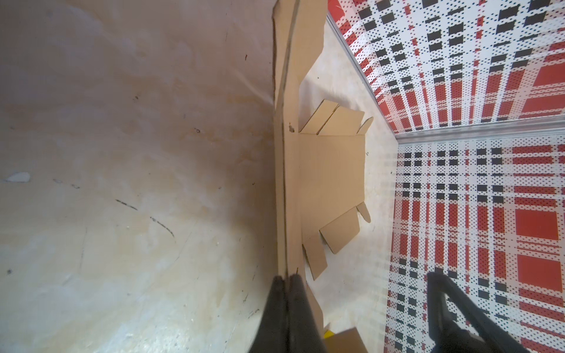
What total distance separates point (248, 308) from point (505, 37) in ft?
2.032

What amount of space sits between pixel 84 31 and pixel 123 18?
2.6 cm

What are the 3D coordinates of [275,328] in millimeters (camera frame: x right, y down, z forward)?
(-4, 46, 63)

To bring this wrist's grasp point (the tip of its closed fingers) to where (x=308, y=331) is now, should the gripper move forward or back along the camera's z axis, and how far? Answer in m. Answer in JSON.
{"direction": "back", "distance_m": 0.032}

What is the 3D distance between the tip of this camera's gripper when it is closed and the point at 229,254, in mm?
121

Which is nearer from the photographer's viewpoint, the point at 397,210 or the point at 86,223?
the point at 86,223

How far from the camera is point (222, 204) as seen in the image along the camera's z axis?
19.2 cm

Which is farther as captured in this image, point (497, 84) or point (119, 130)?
point (497, 84)

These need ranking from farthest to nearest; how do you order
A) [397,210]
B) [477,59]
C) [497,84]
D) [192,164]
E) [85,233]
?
[397,210] → [497,84] → [477,59] → [192,164] → [85,233]

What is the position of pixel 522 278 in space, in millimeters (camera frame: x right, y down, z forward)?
(634, 262, 532)

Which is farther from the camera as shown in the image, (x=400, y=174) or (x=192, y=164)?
(x=400, y=174)

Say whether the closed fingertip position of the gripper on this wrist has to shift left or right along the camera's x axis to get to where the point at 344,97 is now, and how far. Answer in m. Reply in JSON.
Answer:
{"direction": "right", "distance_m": 0.116}

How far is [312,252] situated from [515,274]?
649mm

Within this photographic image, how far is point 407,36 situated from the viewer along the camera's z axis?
41.8 cm

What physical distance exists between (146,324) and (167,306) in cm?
1.5

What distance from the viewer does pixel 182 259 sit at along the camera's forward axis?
165 mm

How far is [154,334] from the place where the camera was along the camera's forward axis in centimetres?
15.0

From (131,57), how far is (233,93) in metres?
0.082

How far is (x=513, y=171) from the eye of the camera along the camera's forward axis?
58.8cm

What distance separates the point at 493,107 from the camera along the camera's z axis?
55.8 cm

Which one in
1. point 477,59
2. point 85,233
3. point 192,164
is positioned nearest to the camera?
point 85,233

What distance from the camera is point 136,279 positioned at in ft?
0.464

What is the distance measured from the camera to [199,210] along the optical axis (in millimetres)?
175

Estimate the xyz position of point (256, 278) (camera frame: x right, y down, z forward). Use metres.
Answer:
(-0.034, 0.110, 0.225)

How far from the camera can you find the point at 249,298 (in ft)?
0.715

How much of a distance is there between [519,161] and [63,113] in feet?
3.090

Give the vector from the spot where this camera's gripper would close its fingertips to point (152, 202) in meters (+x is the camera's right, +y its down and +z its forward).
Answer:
(-0.099, -0.031, 0.055)
